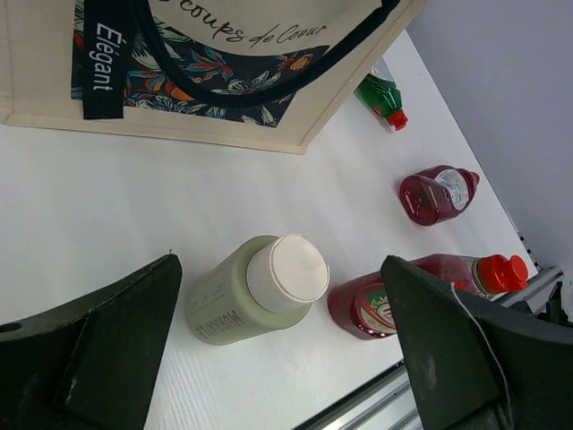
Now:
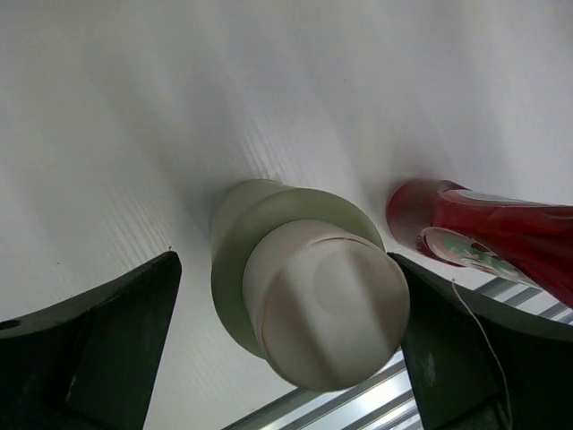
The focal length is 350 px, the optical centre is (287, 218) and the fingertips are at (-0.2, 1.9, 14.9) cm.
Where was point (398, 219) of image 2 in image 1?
[336, 302]
